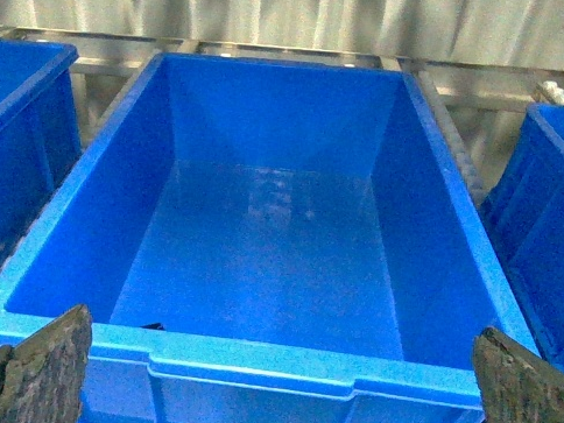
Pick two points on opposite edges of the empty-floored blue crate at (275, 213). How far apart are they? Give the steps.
Physical span ≈ 35.6 cm
Edge pixels: (34, 226), (510, 291)
Apparent span = √((510 - 34)² + (291 - 226)²) = 480 px
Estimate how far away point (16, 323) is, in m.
0.286
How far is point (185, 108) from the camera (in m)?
0.722
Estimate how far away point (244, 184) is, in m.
0.737
